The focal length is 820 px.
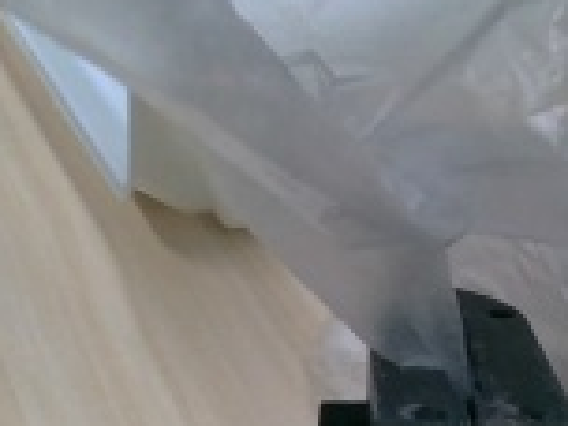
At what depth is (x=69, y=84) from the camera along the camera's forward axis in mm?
372

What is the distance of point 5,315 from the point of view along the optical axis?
28.6cm

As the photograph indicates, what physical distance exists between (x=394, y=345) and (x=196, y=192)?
0.202m

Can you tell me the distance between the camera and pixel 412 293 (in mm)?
100

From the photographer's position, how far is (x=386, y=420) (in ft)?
0.254

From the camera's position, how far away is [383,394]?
83 millimetres

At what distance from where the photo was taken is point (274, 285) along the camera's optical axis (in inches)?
10.95

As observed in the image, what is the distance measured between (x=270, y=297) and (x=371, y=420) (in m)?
0.195

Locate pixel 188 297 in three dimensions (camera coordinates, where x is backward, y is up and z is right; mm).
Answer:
(-280, -29, -32)

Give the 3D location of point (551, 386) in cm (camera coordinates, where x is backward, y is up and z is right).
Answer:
(-8.2, -1.8, 2.8)

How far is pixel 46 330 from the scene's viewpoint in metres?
0.278

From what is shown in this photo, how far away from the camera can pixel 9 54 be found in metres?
0.415

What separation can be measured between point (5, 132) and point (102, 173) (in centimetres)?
6.0

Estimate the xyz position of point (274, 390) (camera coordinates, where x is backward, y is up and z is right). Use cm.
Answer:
(-24.6, -5.4, -0.2)

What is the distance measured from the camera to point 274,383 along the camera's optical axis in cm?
24.8

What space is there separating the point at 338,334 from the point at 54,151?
16.0 centimetres
